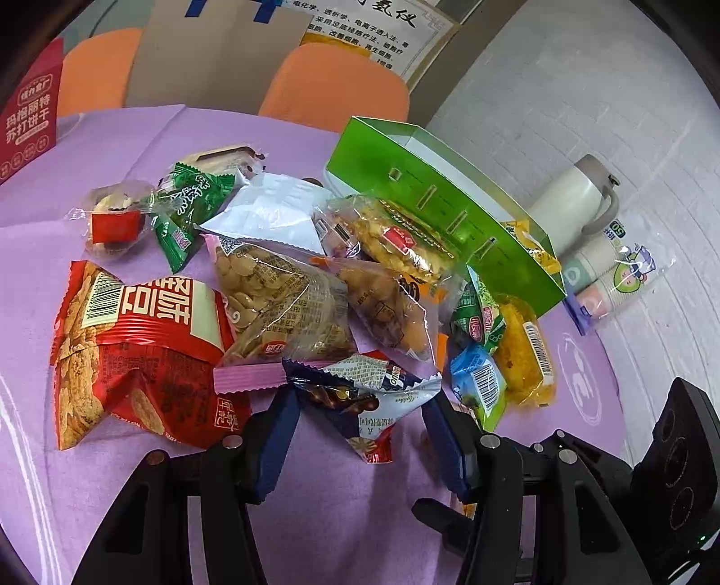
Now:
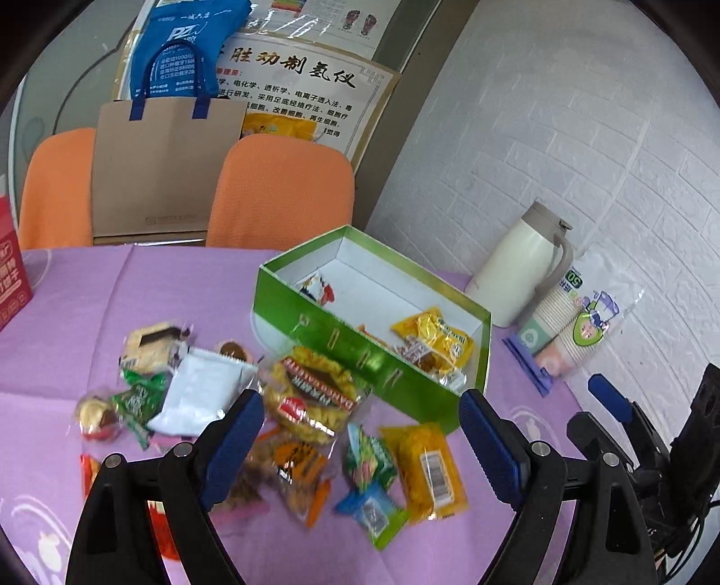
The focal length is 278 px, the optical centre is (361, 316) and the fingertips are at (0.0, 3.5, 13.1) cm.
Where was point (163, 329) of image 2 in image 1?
[231, 149]
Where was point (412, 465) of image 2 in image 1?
[511, 337]
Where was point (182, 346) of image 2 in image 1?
[256, 163]
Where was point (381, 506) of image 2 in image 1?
[495, 372]
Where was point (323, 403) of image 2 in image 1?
[428, 244]
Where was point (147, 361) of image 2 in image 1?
[207, 168]
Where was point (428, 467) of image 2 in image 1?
[532, 337]
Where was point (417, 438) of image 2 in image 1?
[515, 311]
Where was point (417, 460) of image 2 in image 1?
[519, 329]
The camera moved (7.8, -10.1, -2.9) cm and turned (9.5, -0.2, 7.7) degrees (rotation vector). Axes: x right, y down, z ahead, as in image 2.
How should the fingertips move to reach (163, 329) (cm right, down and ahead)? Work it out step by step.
Same point in image 1: (231, 149)
Lens distortion: too large to triangulate
Depth by eye ≈ 22.3 cm
Right of the camera ≈ -19.6 cm
Down from the camera ≈ 1.3 cm
From the fingertips = (right, down, depth) − fingertips = (-19.6, 1.3, 22.3) − (0.0, 3.5, 13.1) = (-19.6, -2.2, 9.2) cm
Would closing now pinch that exact spot? no
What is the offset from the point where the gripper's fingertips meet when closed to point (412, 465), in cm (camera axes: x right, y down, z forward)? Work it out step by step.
Same point in image 1: (511, 337)
Lens distortion: too large to triangulate
Depth by eye ≈ 21.8 cm
Right of the camera ≈ 4.5 cm
Down from the camera ≈ 13.2 cm
From the fingertips = (right, down, depth) − fingertips = (4.5, 13.2, 21.8) − (0.0, 3.5, 13.1) = (4.5, 9.7, 8.7) cm
Would closing now pinch that exact spot? no
